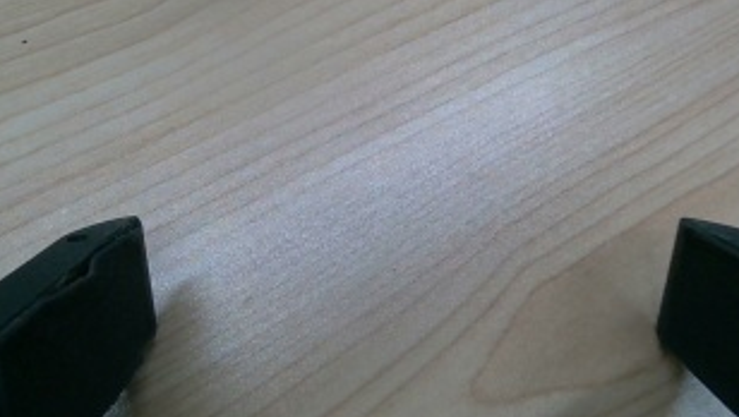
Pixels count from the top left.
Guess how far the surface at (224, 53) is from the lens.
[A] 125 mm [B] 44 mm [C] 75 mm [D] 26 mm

A

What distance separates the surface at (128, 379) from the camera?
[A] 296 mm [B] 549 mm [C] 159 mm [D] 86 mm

D

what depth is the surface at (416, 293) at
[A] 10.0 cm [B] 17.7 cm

A

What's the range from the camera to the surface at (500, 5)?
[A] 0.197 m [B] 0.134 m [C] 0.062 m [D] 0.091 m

B

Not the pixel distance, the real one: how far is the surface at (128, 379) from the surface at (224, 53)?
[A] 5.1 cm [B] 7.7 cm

B

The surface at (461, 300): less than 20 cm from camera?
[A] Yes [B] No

A

